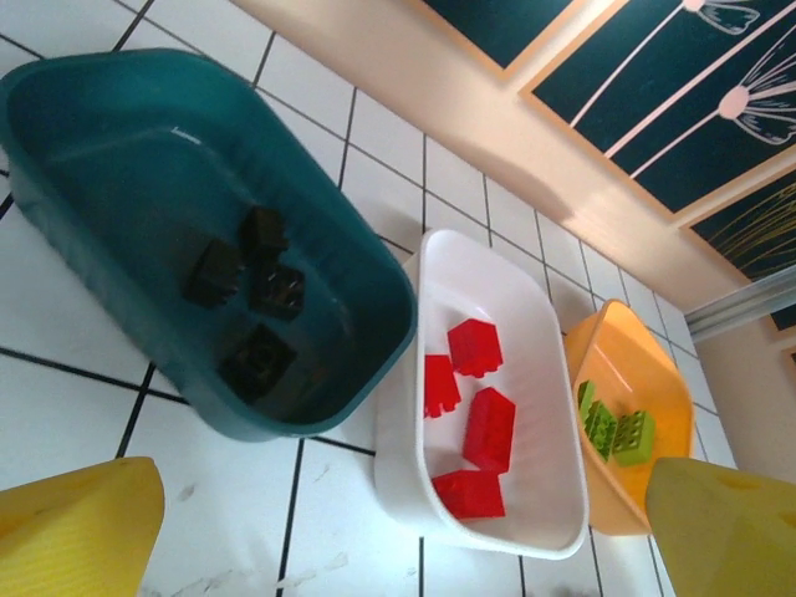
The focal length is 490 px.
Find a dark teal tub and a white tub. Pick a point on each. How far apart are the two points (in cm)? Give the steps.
Dark teal tub: pixel (113, 138), depth ≈ 31.9 cm
White tub: pixel (547, 374), depth ≈ 42.9 cm
Difference across the image ≈ 36.1 cm
Depth difference = 42.9 - 31.9 = 11.0 cm
Total distance = sqrt(difference across the image^2 + depth difference^2) = sqrt(36.1^2 + 11.0^2) = 37.7 cm
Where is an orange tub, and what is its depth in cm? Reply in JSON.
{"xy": [641, 361], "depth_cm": 58.4}
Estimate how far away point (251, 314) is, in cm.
33.2
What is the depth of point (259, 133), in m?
0.347
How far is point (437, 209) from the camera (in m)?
0.534
